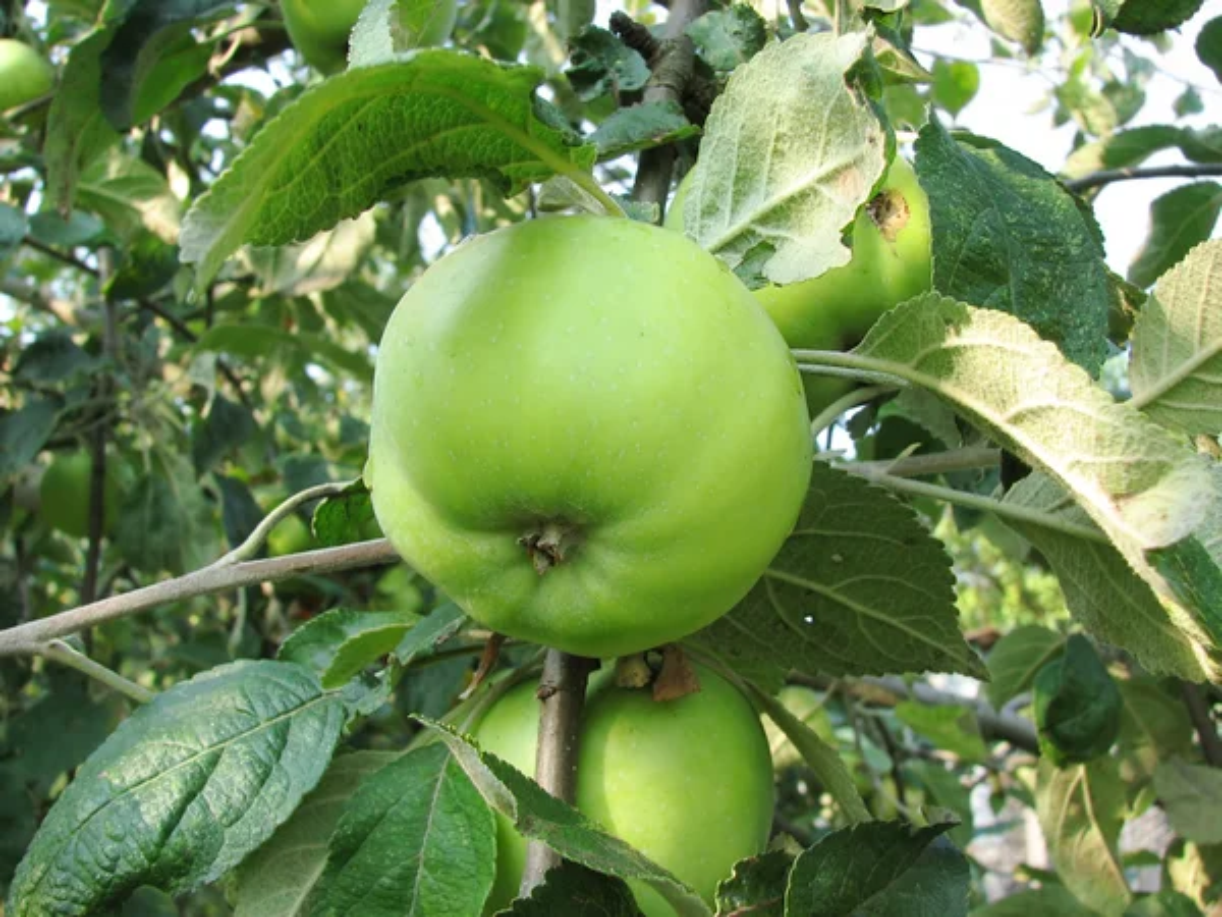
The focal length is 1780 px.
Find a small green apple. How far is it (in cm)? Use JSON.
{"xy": [587, 433], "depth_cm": 28.6}
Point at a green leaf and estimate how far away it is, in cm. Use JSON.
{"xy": [385, 153], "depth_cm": 30.8}
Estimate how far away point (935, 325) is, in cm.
31.5
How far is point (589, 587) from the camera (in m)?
0.305
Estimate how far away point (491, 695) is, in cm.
37.7
